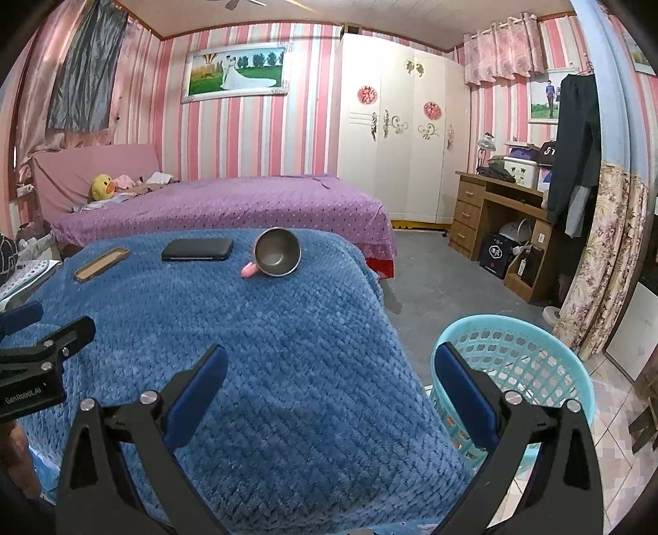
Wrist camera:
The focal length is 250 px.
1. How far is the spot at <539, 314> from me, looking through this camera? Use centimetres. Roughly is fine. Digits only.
120
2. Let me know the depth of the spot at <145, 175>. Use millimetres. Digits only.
2173
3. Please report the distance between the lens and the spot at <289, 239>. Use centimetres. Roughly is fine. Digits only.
42
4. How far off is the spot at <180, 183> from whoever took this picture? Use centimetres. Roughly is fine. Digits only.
221
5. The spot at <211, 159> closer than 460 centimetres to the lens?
Yes
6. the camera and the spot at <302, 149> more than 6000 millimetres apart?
No
